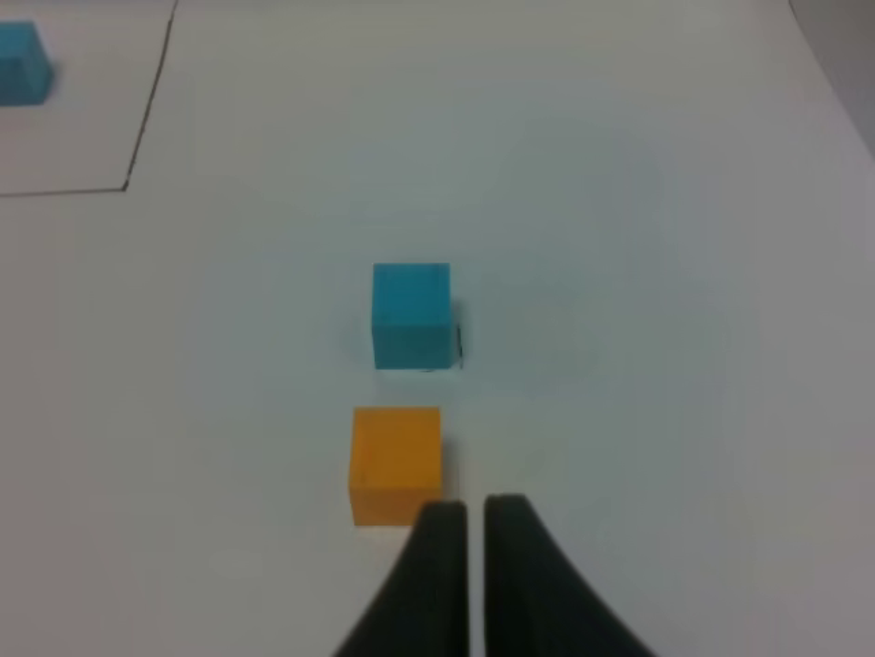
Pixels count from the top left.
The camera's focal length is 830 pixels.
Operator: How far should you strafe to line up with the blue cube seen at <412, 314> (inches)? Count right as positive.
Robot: -0.3
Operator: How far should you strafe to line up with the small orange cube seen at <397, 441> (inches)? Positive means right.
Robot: -0.6
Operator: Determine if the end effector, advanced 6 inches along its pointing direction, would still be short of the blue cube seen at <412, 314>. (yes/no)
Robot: yes
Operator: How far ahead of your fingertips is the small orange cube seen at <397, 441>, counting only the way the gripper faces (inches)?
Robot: 8.9
